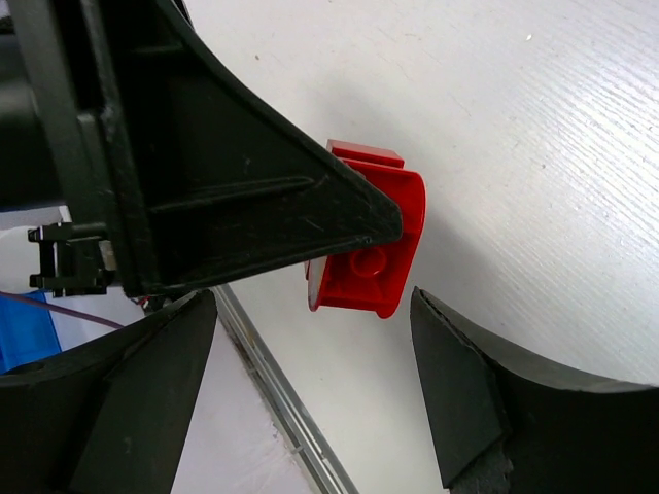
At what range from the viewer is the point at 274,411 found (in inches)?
16.21

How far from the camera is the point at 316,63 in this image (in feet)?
1.265

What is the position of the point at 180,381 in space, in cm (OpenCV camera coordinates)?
(-4.3, 3.7, 11.5)

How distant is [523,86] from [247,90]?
0.779 ft

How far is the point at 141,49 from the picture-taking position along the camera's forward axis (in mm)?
100

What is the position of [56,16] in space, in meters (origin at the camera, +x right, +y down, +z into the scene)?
(-0.067, -0.058, 0.098)

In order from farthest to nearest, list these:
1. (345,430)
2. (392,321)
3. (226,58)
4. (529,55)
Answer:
(226,58)
(345,430)
(392,321)
(529,55)

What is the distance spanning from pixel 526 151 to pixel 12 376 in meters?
0.292

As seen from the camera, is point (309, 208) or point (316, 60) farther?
point (316, 60)

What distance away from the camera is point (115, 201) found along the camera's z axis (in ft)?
0.331

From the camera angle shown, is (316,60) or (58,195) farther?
(316,60)

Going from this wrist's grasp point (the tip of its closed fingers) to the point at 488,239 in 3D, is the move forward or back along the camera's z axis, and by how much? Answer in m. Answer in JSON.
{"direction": "forward", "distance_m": 0.138}

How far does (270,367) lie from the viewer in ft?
1.385

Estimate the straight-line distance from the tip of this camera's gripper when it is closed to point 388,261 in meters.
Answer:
0.031

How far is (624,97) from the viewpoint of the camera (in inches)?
9.46

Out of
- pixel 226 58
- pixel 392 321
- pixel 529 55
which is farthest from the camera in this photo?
pixel 226 58

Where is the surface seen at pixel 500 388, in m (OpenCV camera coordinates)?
(0.031, 0.025, 0.073)

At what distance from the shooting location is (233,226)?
0.396 feet

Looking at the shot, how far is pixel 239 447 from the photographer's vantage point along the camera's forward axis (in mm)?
437

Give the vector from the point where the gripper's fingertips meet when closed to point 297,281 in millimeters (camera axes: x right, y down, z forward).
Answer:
(-26, 11, 247)

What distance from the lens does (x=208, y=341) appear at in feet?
0.460

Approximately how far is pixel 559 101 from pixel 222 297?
1.232 ft

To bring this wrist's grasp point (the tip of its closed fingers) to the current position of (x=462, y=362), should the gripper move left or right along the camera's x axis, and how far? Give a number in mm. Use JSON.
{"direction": "right", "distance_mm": 37}

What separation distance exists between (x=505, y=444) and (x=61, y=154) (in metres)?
0.125

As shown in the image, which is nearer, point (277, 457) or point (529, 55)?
point (529, 55)

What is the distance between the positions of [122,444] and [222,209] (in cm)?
6.5

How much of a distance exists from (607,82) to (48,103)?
0.290 meters
